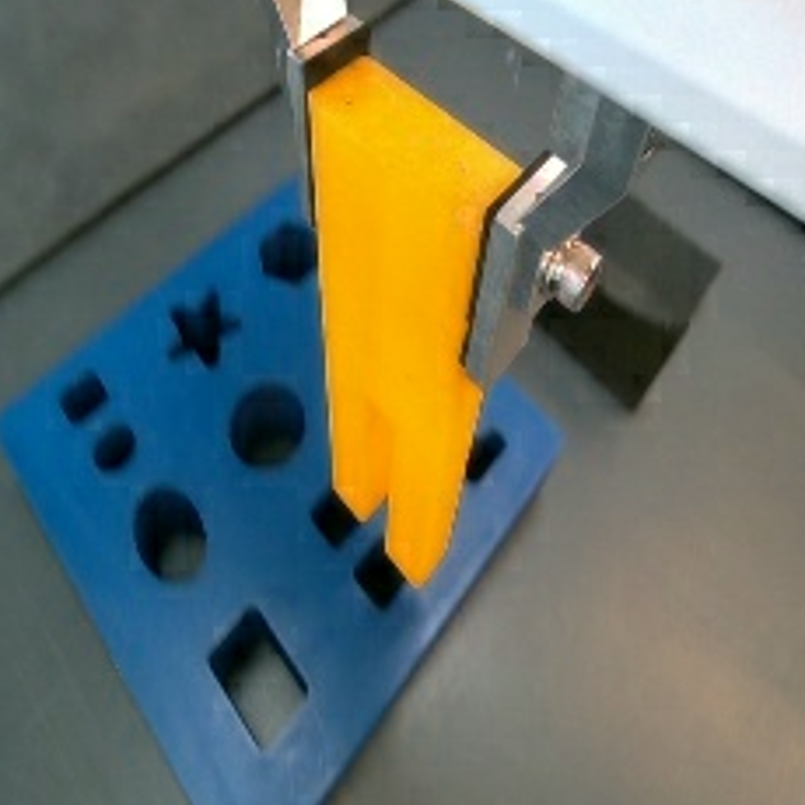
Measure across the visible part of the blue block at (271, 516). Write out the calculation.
True size ≈ 22.5 cm
Opposite edges: (94, 339), (419, 664)
Size in pixels = √((419 - 94)² + (664 - 339)²) = 460 px
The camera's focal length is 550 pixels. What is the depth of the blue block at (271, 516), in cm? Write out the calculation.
Distance from the camera = focal length × true size / size in pixels = 550 × 22.5 / 460 = 26.9 cm
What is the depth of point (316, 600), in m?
0.263
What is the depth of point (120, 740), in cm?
27.7
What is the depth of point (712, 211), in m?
0.462
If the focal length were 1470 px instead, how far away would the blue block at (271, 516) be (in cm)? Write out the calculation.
Distance from the camera = focal length × true size / size in pixels = 1470 × 22.5 / 460 = 71.9 cm
